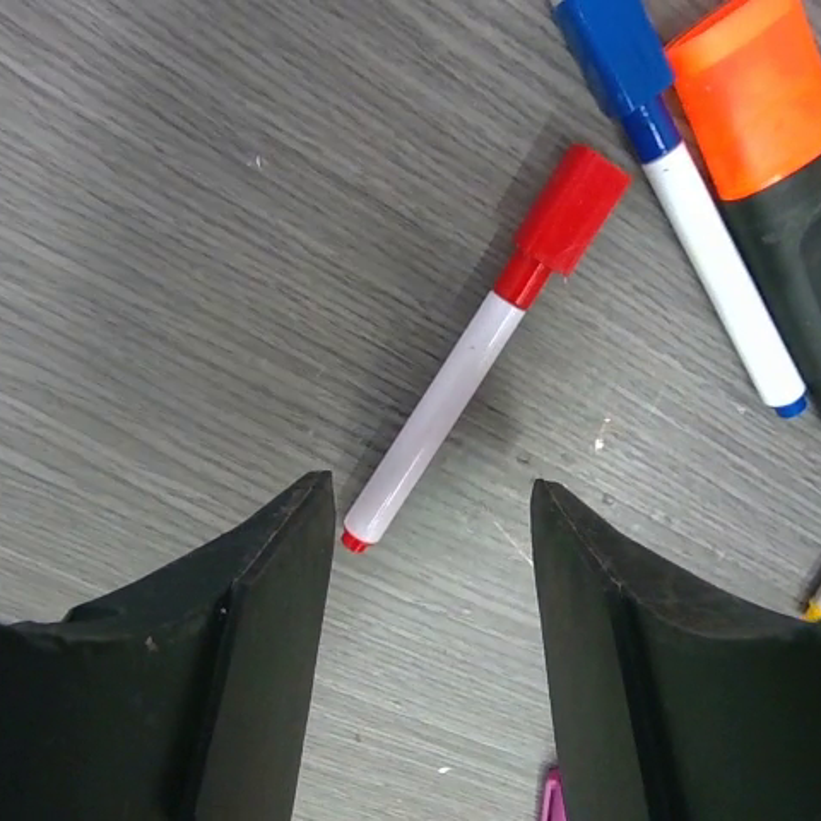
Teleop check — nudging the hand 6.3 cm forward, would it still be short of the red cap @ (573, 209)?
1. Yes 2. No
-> 2. No
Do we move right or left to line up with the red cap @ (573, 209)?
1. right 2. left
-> 1. right
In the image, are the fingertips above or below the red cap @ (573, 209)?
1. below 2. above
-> 1. below
